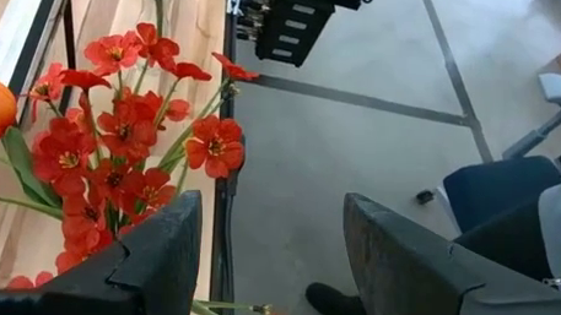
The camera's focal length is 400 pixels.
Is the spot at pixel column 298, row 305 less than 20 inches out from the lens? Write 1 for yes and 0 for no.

0

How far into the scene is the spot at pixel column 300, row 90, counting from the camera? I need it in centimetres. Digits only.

182.7

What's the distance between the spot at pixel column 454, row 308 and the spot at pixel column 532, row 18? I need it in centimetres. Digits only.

355.3

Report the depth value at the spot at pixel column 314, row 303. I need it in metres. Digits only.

1.375

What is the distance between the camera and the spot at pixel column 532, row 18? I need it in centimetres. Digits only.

297.5

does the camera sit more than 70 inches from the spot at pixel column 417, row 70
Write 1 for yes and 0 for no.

1

